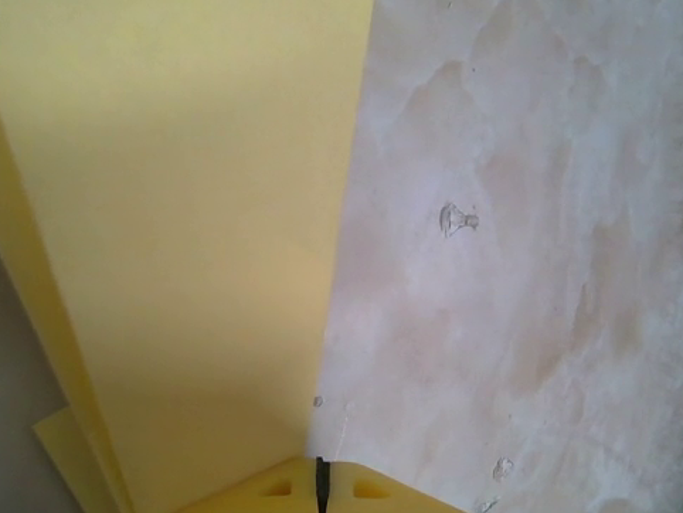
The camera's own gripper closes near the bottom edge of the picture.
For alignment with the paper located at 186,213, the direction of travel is left.
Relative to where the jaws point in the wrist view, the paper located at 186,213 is two inches up.
